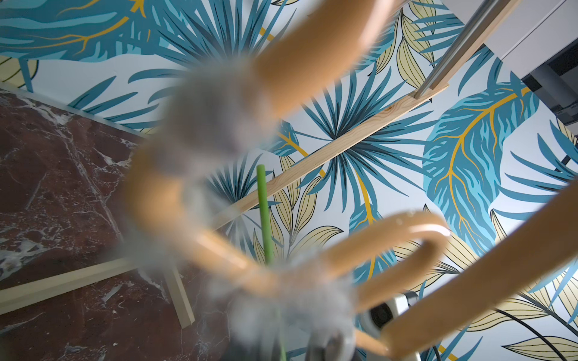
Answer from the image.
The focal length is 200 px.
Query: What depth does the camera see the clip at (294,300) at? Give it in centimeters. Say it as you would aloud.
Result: Six centimetres
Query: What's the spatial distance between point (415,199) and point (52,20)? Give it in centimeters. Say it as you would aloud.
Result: Eighty-three centimetres
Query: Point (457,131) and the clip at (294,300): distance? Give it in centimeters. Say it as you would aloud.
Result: Seventy-one centimetres
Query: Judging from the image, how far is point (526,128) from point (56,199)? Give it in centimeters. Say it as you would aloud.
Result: One hundred two centimetres
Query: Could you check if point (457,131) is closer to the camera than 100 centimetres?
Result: Yes
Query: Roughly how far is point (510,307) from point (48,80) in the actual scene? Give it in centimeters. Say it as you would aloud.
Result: One hundred thirteen centimetres
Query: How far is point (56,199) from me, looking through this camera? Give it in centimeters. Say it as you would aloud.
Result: Thirty-one centimetres
